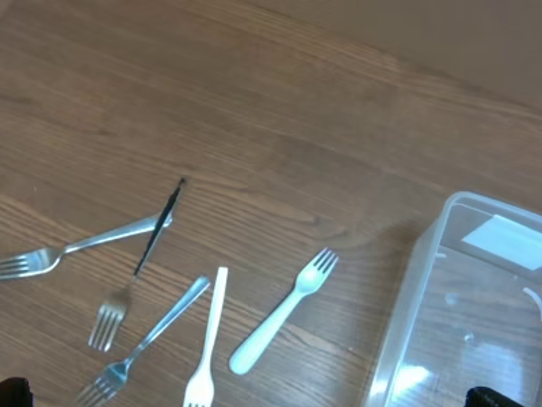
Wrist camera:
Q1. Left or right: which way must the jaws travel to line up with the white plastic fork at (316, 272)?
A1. right

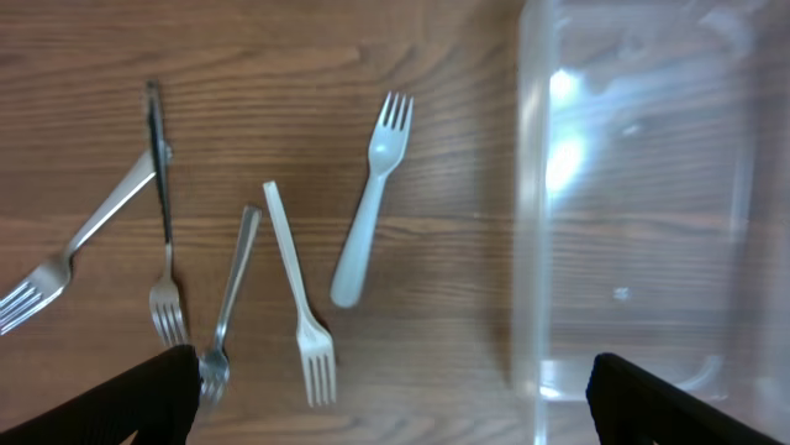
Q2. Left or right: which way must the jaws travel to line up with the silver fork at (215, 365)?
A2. left

